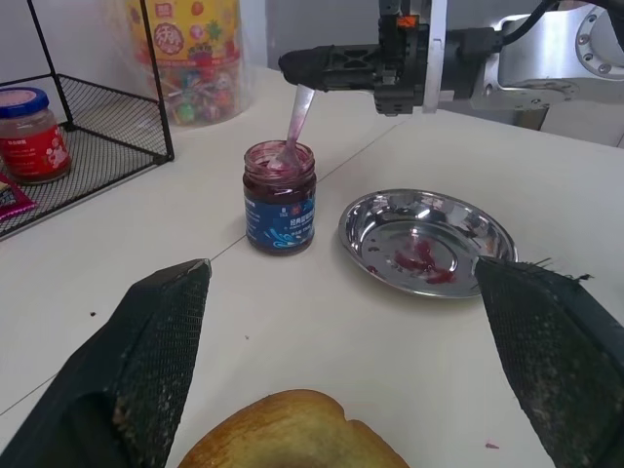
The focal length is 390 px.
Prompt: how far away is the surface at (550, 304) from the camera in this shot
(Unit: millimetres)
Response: 70 millimetres.

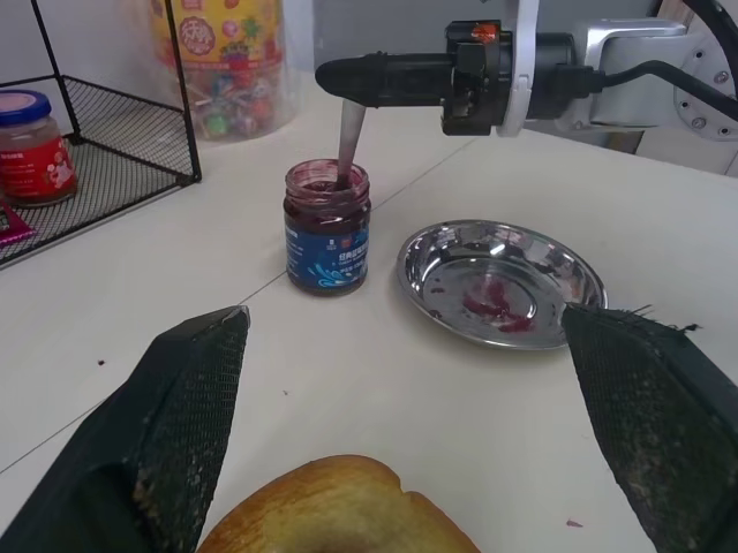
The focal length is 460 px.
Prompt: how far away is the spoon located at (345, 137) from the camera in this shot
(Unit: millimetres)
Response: 293 millimetres.

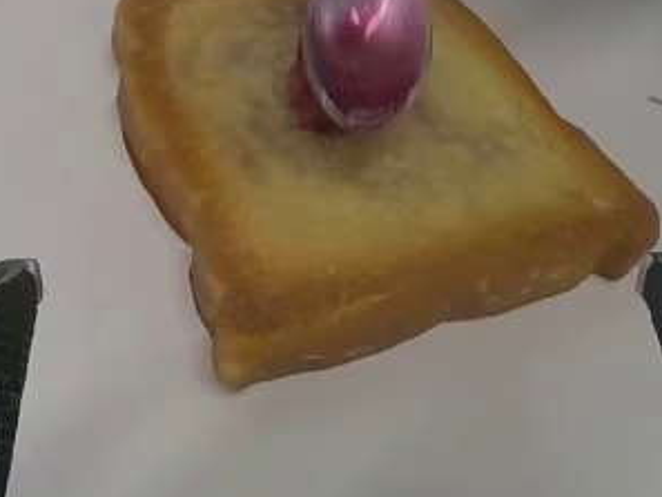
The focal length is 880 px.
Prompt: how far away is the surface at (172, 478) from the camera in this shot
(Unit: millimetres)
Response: 187 millimetres.

